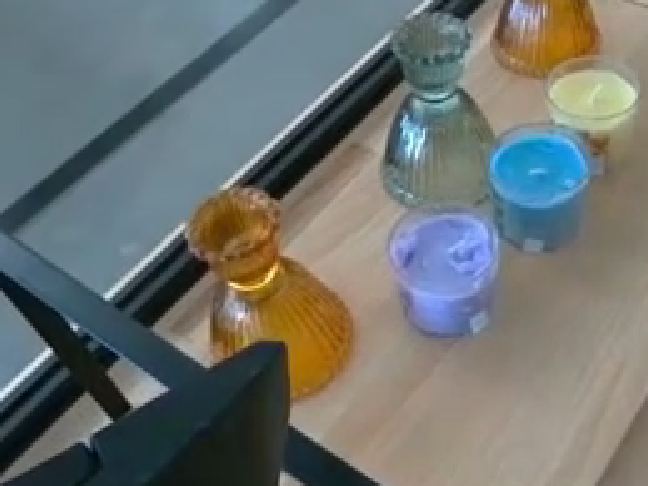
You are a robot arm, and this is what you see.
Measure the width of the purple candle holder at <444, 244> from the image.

It measures about 4.6 centimeters.

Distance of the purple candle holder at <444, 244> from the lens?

Looks like 37.9 centimeters.

